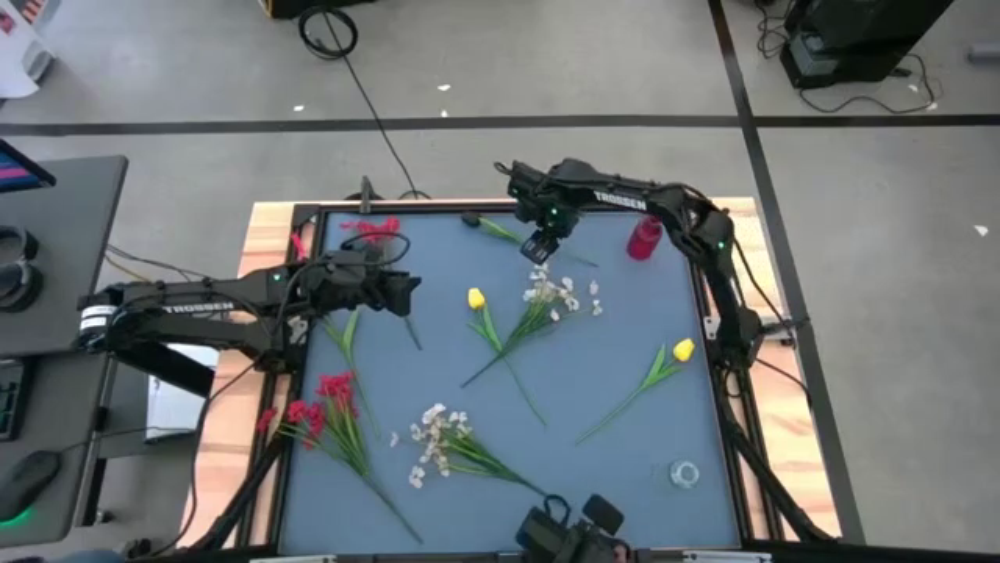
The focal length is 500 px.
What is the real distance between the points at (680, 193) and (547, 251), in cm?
31.0
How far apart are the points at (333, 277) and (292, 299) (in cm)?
8.3
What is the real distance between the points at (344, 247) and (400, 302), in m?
0.149
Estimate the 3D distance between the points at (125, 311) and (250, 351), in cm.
23.2
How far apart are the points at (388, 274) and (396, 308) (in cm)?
12.7
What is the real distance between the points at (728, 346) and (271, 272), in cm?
80.3
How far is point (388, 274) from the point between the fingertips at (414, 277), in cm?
4.9
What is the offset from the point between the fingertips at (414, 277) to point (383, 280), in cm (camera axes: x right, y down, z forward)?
-3.9, 0.6, -8.5
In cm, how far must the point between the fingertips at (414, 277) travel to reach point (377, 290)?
10.2
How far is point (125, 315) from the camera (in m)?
0.690
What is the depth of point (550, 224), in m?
0.979
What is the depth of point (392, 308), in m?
0.823
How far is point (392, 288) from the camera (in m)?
0.813
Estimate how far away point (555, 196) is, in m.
0.858
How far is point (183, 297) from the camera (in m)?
0.712
